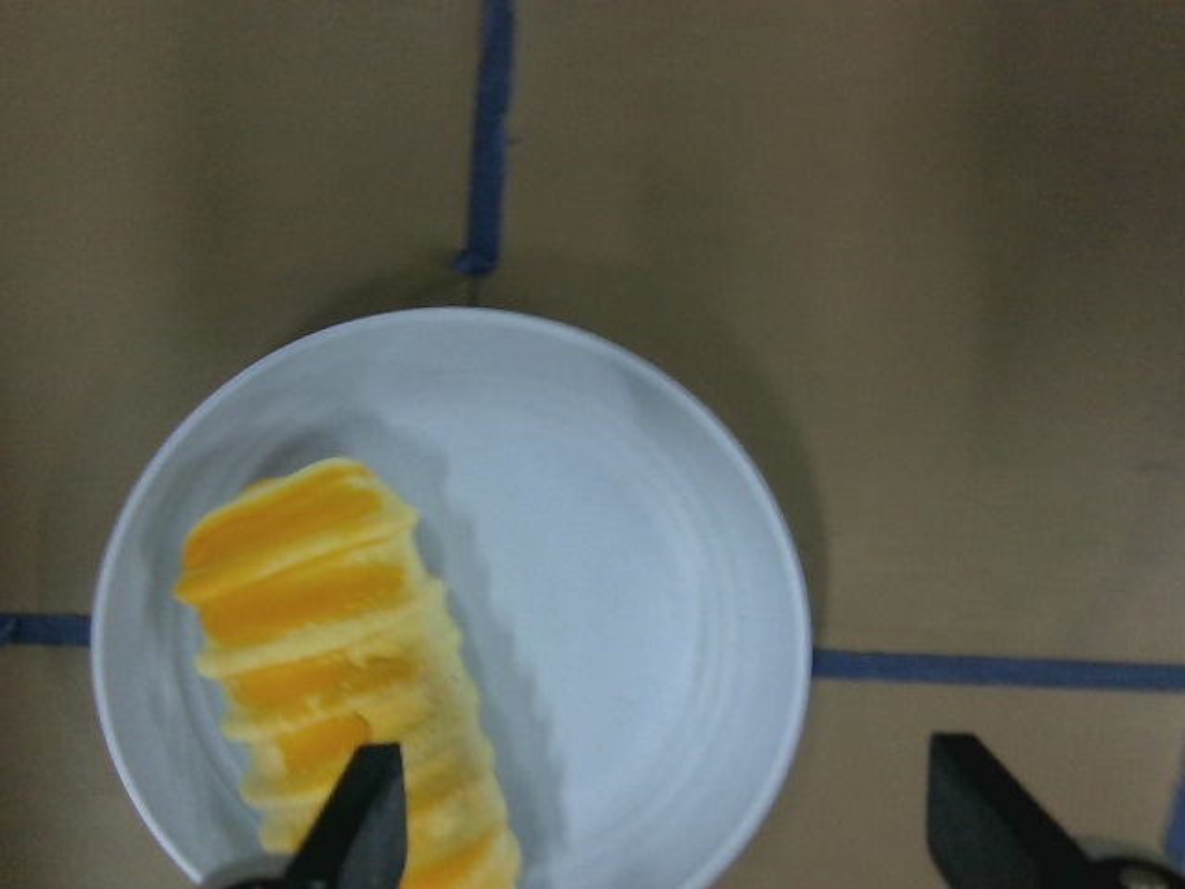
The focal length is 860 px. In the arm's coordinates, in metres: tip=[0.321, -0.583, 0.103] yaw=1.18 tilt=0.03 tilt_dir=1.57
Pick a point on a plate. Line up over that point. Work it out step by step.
Plate: at (602, 532)
Where the gripper would land: (625, 598)
Offset right in the image ≈ -0.007 m
Offset up in the image ≈ 0.021 m
Image right, in the arm's axes = (cos(yaw), sin(yaw)) = (cos(1.18), sin(1.18)) = (0.381, 0.925)
Image up, in the arm's axes = (-sin(yaw), cos(yaw)) = (-0.925, 0.381)
Move = offset right × image right + offset up × image up = -0.007 × (0.381, 0.925) + 0.021 × (-0.925, 0.381) = (-0.022, 0.002) m
New position = tip + move = (0.321, -0.583) + (-0.022, 0.002) = (0.299, -0.581) m
Length of the move = √((-0.022)² + 0.002²) = 0.022 m
Lined up to begin with (within 0.02 m)? 0.022 ≥ 0.02, so no
